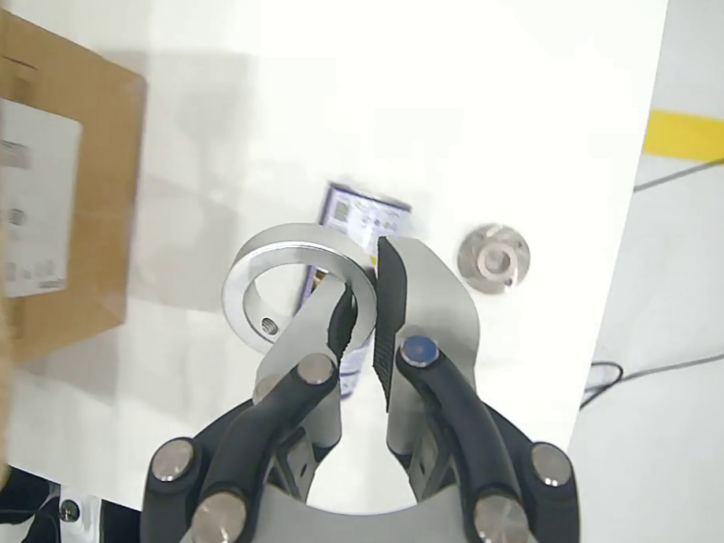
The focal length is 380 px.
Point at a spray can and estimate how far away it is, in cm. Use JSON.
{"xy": [364, 216], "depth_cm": 26.0}
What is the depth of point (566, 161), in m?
0.302
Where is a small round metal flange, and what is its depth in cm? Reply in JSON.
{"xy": [493, 258], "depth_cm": 31.2}
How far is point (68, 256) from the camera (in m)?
0.283
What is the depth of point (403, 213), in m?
0.273
